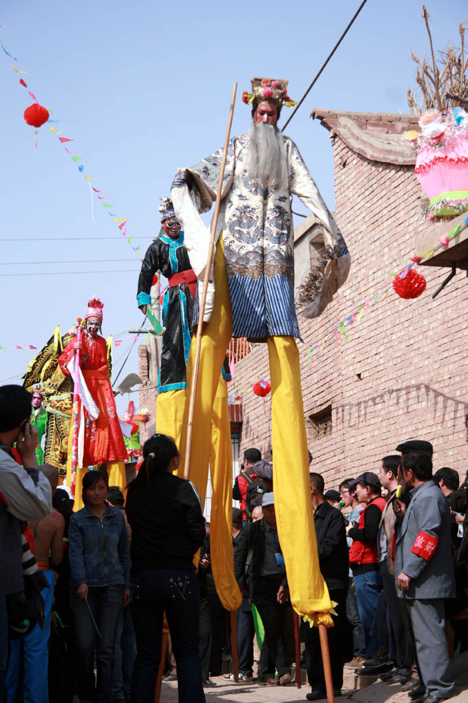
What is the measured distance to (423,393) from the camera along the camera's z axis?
394 inches

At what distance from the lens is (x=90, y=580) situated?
20.3 feet

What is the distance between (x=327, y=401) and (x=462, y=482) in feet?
12.4

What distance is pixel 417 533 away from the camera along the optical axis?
5.61 metres

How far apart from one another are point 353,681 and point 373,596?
2.29 ft

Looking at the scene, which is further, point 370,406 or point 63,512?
point 370,406

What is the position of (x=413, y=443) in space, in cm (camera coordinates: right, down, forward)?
(119, 61, 612)

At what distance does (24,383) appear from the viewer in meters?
10.1

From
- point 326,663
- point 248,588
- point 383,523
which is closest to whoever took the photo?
point 326,663

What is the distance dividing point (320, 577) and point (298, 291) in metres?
9.93

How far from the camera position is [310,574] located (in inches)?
209

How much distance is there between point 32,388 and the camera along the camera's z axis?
33.2 ft

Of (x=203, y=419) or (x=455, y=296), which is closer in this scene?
(x=203, y=419)

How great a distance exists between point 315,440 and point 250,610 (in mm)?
5090

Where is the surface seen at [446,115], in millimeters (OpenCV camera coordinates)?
(1609, -1784, 7034)

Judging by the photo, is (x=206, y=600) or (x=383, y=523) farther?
(x=206, y=600)

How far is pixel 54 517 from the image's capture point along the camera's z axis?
5950mm

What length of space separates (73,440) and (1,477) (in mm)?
5231

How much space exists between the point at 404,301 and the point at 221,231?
522 cm

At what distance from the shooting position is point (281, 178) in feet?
19.2

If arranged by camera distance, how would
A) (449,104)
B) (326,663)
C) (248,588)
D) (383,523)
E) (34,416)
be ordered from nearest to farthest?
1. (326,663)
2. (383,523)
3. (248,588)
4. (34,416)
5. (449,104)

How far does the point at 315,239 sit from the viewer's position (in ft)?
48.3

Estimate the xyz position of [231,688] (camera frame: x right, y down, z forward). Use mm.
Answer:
(-20, 2754, 7591)
